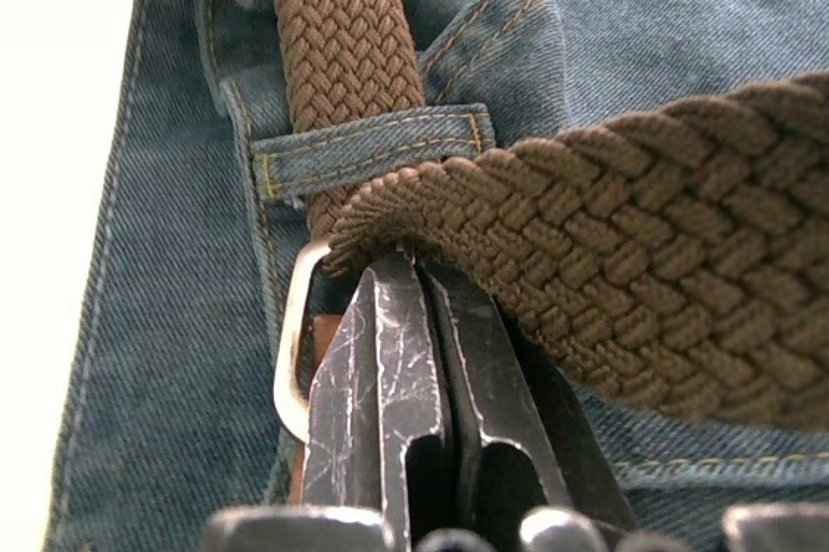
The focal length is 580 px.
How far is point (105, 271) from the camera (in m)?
0.124
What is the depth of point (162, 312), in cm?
12.0
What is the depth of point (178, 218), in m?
0.132
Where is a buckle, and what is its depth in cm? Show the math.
Location: (295, 345)
Opposite edges: (288, 431), (309, 245)
Apparent size = sqrt((309 - 288)**2 + (431 - 245)**2) = 187 px
Physical size ~ 3.3 cm
Depth = focal length * physical size / apparent size = 580 * 3.3 / 187 = 10.2 cm
